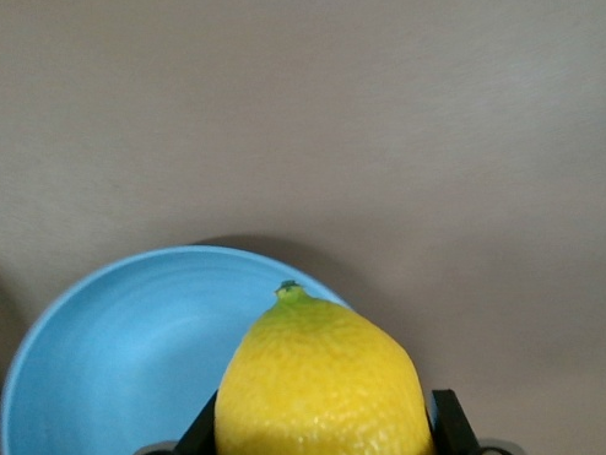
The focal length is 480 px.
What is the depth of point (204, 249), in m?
0.224
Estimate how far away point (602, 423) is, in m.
0.261
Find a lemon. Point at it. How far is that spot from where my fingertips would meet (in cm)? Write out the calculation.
Where the fingertips would meet: pixel (336, 405), depth: about 16.4 cm
Lemon: pixel (324, 438), depth: about 10.7 cm
Ahead = object depth - fingertip depth = 10.7 - 16.4 = -5.7 cm
Right of the fingertips: about 0.1 cm
Down from the fingertips: about -1.3 cm
Total distance = sqrt(ahead^2 + right^2 + down^2) = sqrt((-5.7)^2 + 0.1^2 + (-1.3)^2) = 5.8 cm
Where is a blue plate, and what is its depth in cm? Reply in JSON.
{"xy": [120, 364], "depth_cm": 24.5}
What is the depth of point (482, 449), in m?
0.113
